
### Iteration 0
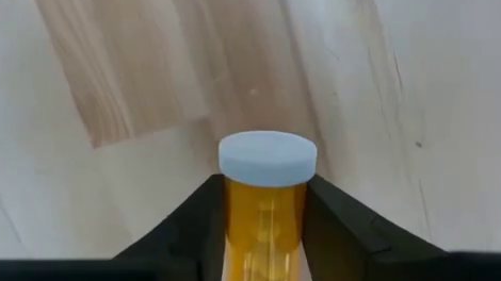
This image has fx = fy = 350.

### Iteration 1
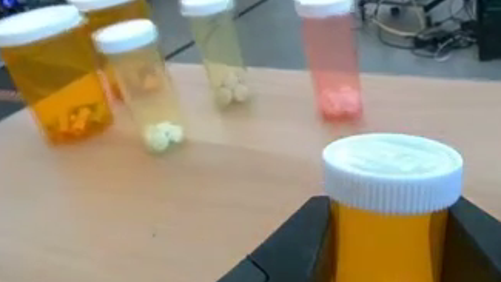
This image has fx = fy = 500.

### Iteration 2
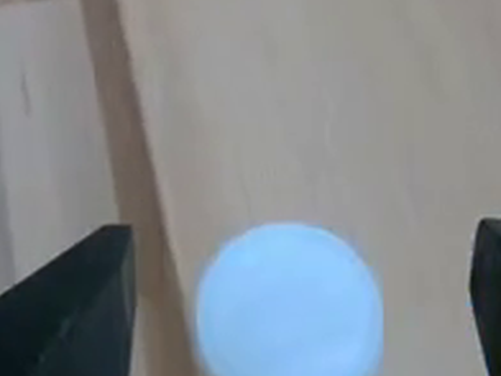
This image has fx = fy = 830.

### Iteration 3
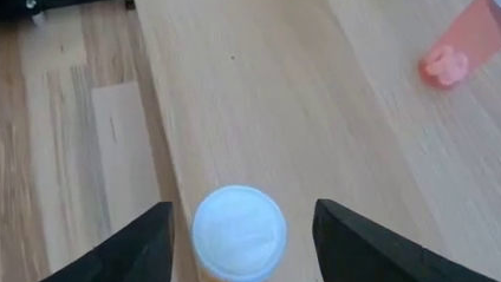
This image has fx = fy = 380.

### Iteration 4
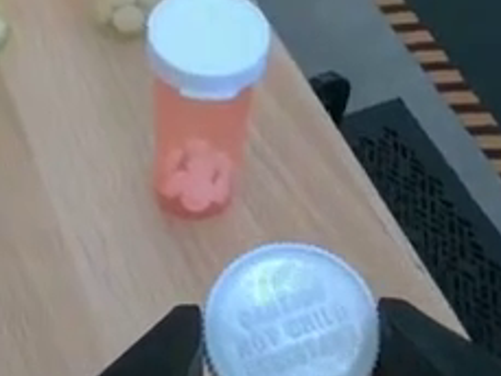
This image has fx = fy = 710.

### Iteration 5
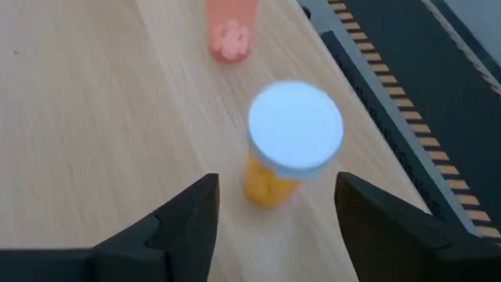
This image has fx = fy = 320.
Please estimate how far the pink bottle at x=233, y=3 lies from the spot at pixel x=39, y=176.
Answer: Somewhere around 110 mm.
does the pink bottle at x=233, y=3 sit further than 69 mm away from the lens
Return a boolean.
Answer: true
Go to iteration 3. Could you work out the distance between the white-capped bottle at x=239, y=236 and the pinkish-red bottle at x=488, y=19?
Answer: Estimated: 141 mm.
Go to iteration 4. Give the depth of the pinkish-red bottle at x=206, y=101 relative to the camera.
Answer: It's 155 mm away.
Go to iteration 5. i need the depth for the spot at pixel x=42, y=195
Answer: I'd estimate 132 mm.
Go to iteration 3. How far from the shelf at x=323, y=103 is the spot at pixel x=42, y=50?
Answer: Close to 297 mm.
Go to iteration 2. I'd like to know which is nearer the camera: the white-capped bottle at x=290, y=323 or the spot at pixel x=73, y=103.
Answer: I'd say the white-capped bottle at x=290, y=323.
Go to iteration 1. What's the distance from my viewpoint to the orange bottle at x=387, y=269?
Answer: I'd estimate 89 mm.
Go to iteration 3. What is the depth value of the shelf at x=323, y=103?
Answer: The shelf at x=323, y=103 sits about 198 mm away.
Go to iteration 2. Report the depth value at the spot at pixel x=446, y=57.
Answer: The spot at pixel x=446, y=57 sits about 202 mm away.
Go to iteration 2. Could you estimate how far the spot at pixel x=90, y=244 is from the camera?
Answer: About 98 mm from the camera.
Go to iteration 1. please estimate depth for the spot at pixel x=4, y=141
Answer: I'd say 326 mm.
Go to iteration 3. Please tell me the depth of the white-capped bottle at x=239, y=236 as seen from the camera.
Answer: The white-capped bottle at x=239, y=236 sits about 104 mm away.
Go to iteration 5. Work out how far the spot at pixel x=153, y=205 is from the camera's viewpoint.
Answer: 134 mm.
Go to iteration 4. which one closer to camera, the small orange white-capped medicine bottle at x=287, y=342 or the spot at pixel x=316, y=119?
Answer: The small orange white-capped medicine bottle at x=287, y=342, by the look of it.
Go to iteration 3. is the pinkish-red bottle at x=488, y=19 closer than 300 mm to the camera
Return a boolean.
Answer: true
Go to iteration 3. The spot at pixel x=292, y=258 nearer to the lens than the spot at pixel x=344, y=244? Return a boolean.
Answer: false
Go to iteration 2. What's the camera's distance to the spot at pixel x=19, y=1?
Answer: Estimated at 366 mm.
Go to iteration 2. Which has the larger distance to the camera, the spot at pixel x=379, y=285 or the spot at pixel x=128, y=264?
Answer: The spot at pixel x=379, y=285 lies farther out.
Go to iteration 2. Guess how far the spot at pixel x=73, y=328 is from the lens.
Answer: About 78 mm.
